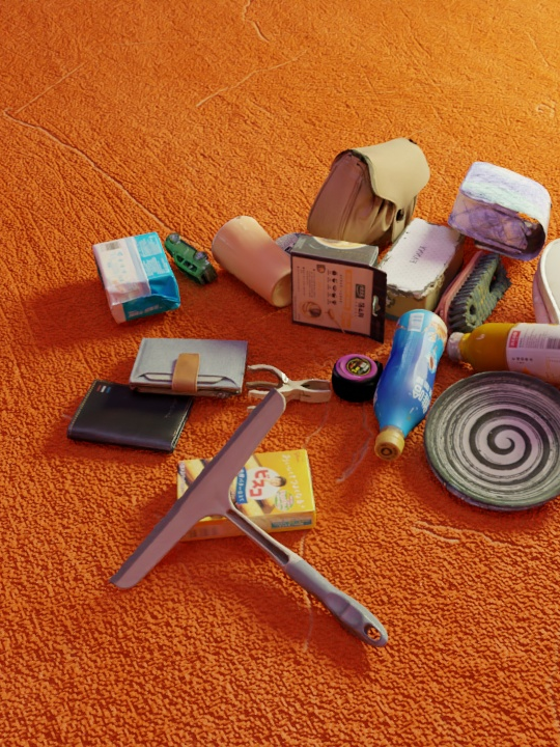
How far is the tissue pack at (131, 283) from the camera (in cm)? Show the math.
Endpoints: (127, 236), (148, 316)
Actual size ~ 10.7 cm
Size in pixels = sqrt((148 - 127)**2 + (316 - 236)**2) = 83 px
Focal length ~ 950 px
Distance = focal length * actual size / size in pixels = 950 * 10.7 / 83 = 122.5 cm
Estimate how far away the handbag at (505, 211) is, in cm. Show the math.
Endpoints: (456, 194), (547, 227)
Actual size ~ 13.4 cm
Size in pixels = sqrt((547 - 456)**2 + (227 - 194)**2) = 97 px
Distance = focal length * actual size / size in pixels = 950 * 13.4 / 97 = 131.2 cm
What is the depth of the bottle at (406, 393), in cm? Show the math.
Endpoints: (430, 310), (382, 458)
Actual size ~ 17.8 cm
Size in pixels = sqrt((430 - 382)**2 + (458 - 310)**2) = 156 px
Distance = focal length * actual size / size in pixels = 950 * 17.8 / 156 = 108.4 cm
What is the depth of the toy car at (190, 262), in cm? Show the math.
Endpoints: (166, 236), (214, 281)
Actual size ~ 8.8 cm
Size in pixels = sqrt((214 - 166)**2 + (281 - 236)**2) = 66 px
Distance = focal length * actual size / size in pixels = 950 * 8.8 / 66 = 126.7 cm
